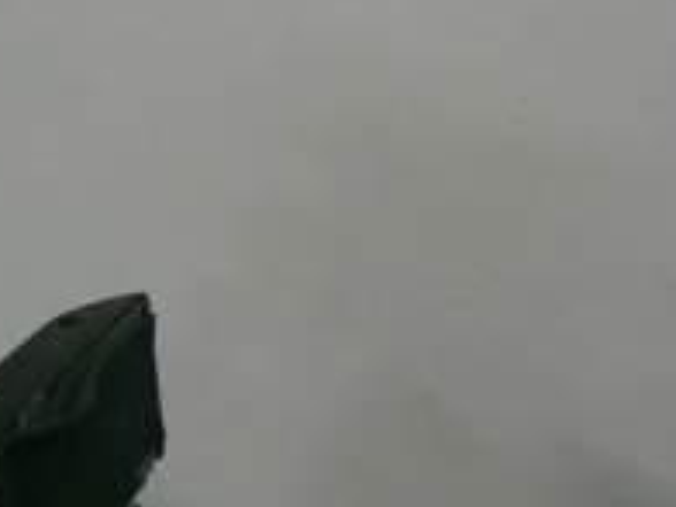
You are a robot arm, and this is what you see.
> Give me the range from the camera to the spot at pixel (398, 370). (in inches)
That's 5.4 inches.
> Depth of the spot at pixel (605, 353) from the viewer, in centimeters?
13.6 centimeters.
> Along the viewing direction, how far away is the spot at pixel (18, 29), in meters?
About 0.199 meters from the camera.
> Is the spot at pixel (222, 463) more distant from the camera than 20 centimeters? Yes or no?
no
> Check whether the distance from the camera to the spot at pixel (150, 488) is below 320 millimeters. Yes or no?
yes
